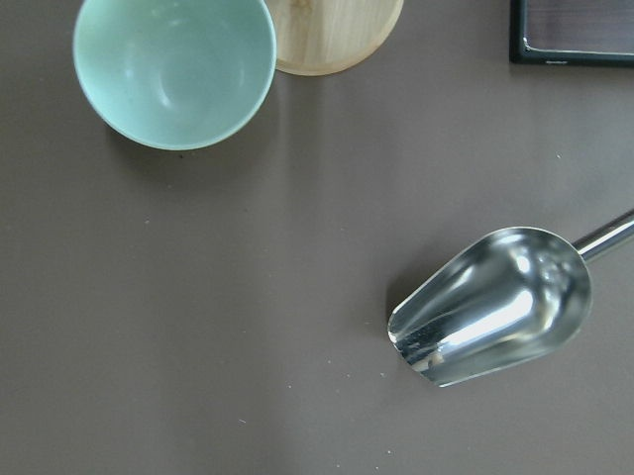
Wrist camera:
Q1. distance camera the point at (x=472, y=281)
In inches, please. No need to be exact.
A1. 13

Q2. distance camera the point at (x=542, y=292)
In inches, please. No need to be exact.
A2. 13

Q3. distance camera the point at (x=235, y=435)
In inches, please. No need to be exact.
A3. 14

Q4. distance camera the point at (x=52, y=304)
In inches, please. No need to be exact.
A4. 14

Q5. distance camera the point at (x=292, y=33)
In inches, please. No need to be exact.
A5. 14

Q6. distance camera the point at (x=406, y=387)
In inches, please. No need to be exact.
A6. 14

